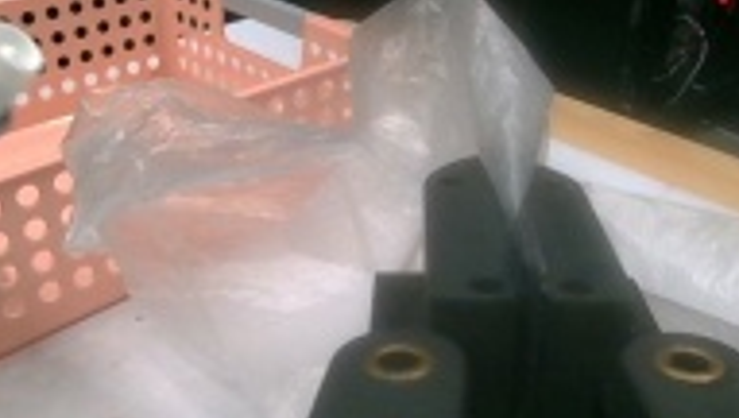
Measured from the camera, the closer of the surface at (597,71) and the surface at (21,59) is the surface at (21,59).
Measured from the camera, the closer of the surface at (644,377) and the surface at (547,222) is the surface at (644,377).
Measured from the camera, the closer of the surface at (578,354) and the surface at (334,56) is the surface at (578,354).
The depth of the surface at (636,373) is 69 millimetres.
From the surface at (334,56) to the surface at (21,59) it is 280 millimetres.
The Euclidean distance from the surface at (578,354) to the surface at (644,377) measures 9 millimetres.
